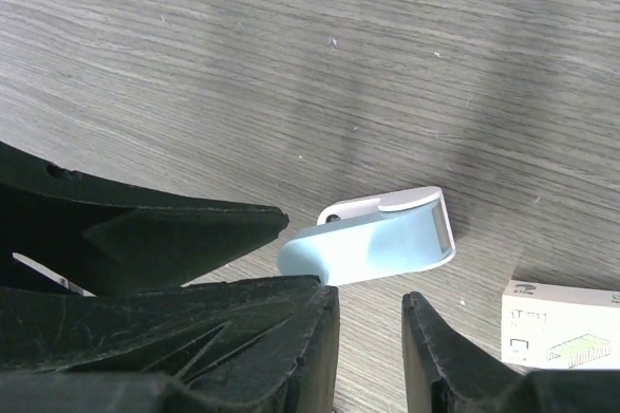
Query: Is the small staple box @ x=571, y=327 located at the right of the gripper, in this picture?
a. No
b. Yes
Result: b.
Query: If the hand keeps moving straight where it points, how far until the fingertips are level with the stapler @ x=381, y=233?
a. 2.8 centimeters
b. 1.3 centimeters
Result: a.
